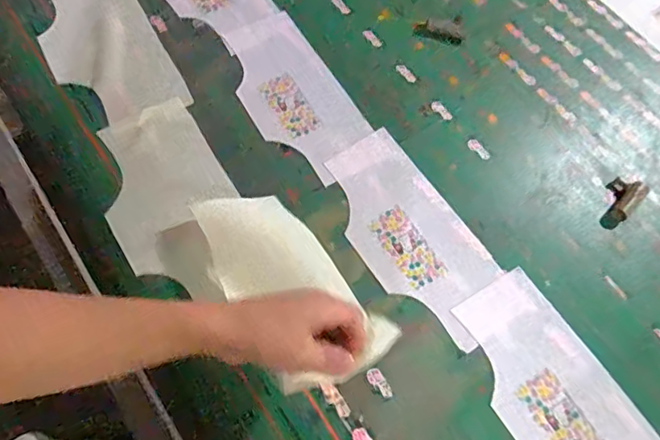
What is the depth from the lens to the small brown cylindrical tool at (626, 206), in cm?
69.3
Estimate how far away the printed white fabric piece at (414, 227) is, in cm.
66.7
